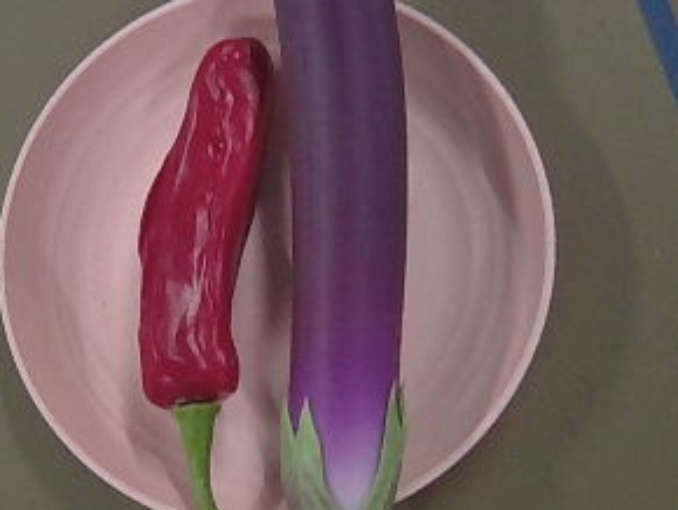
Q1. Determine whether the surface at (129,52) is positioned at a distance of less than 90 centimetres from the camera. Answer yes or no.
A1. Yes.

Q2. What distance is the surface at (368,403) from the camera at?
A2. About 33.7 centimetres.

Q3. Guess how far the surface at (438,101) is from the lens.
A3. About 39.8 centimetres.

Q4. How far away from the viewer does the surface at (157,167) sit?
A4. About 41.7 centimetres.

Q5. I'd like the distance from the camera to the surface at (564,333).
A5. About 39.3 centimetres.

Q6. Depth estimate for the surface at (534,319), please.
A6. About 36.9 centimetres.

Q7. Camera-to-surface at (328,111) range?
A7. About 35.2 centimetres.

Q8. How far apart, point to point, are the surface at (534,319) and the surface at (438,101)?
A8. About 8.7 centimetres.

